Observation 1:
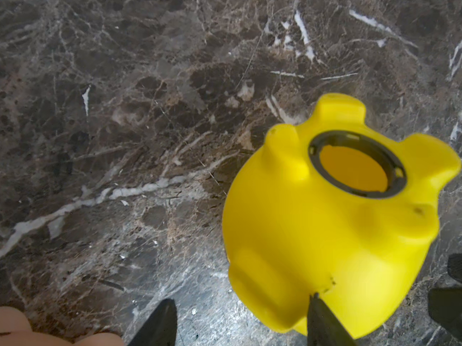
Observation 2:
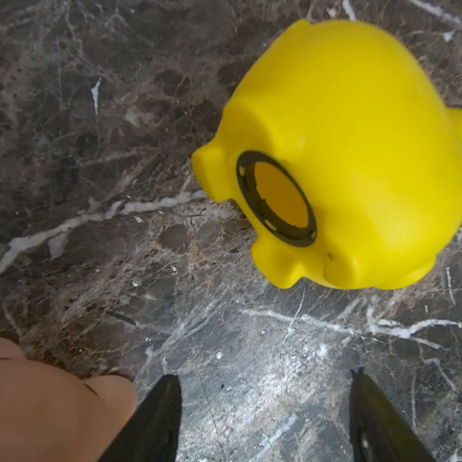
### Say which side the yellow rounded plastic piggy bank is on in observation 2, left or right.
right

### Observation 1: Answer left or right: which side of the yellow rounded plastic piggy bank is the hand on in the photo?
left

